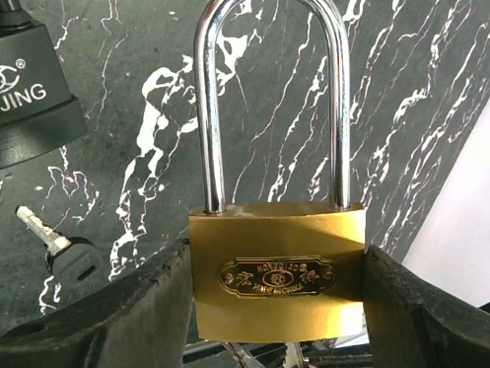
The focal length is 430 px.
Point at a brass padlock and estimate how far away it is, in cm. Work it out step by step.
Position in the image: (275, 251)
Edges: (202, 156), (349, 156)
Size in the image = 349 - 202 = 147 px
Real size ~ 4.7 cm
Distance = focal length * real size / size in the image = 430 * 4.7 / 147 = 13.7 cm
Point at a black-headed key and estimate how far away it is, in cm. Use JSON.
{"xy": [72, 258], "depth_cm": 24.0}
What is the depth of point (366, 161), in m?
0.446
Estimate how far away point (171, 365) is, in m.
0.119
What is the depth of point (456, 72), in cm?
50.1
